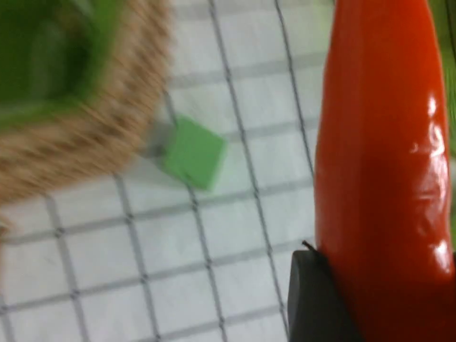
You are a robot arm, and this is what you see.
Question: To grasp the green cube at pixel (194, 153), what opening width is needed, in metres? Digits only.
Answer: 0.037

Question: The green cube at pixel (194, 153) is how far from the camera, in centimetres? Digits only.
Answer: 27.4

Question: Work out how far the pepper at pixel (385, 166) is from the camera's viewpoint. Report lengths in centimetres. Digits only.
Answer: 8.1

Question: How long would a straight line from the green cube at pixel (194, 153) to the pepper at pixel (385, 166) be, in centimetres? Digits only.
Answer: 19.9

